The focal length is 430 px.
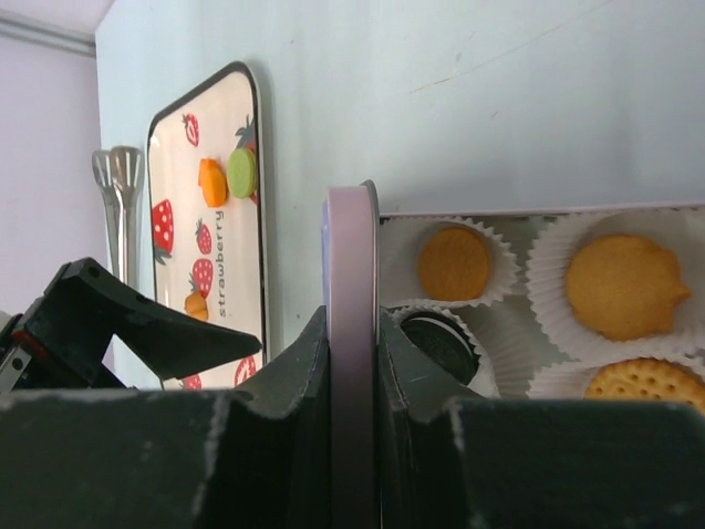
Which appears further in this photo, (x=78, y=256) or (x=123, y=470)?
(x=78, y=256)

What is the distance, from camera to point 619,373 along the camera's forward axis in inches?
6.77

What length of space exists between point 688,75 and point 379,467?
17.9 cm

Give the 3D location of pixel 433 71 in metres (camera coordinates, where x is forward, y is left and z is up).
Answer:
(0.244, -0.046, 0.109)

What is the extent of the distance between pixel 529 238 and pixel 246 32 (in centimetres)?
32.5

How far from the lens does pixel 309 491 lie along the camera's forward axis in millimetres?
67

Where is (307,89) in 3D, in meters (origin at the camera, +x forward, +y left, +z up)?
(0.329, 0.034, 0.133)

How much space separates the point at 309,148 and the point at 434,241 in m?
0.148

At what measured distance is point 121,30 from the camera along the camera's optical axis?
2.130 ft

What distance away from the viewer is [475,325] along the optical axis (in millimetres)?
225

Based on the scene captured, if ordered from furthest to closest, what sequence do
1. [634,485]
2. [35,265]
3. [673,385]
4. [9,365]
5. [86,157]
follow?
[86,157]
[35,265]
[9,365]
[673,385]
[634,485]

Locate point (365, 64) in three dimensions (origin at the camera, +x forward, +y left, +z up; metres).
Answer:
(0.282, -0.009, 0.130)

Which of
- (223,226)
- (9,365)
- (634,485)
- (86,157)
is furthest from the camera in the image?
(86,157)

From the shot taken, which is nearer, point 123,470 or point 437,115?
point 123,470

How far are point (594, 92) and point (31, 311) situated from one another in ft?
0.963

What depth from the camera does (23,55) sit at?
2.382 feet

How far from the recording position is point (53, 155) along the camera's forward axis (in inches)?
29.70

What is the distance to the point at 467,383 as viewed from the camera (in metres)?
0.207

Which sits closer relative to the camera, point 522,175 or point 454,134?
point 522,175

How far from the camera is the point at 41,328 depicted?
8.87 inches

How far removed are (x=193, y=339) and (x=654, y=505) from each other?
0.286 m

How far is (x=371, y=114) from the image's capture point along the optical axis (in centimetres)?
28.1

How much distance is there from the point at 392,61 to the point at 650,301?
0.641ft
